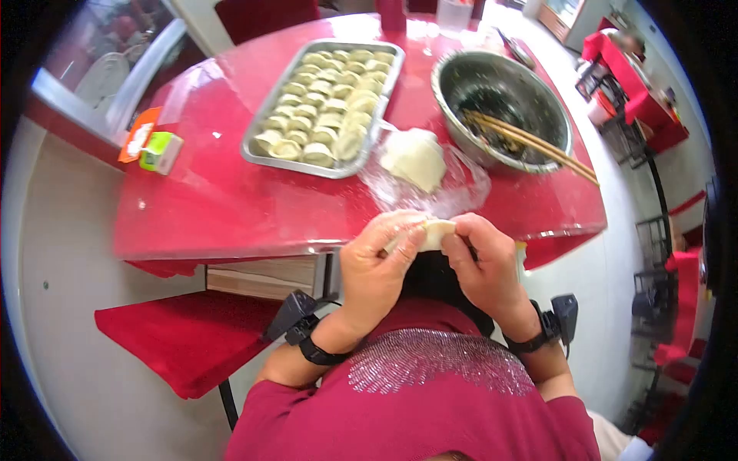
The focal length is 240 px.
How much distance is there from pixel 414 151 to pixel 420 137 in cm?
3.1

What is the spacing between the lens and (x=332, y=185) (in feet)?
1.075

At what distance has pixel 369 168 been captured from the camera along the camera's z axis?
12.30 inches

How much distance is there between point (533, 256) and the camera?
2.005 ft

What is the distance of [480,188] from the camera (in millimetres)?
292

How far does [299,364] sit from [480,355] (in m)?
0.204

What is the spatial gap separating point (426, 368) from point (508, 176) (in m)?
0.322

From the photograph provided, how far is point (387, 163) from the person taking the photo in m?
0.315

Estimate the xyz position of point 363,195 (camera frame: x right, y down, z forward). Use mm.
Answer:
(3, -56, 324)

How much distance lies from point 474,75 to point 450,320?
0.422m

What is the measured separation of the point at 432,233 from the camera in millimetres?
195

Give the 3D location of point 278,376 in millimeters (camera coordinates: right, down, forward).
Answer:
(-102, 174, 242)

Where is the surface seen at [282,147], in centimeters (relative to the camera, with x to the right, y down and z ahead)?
(-12.0, -13.5, 32.9)

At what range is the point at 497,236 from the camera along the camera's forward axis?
0.172m

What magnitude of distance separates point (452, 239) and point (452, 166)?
0.168m

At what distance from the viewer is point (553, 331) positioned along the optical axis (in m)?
0.181

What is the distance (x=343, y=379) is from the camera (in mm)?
204
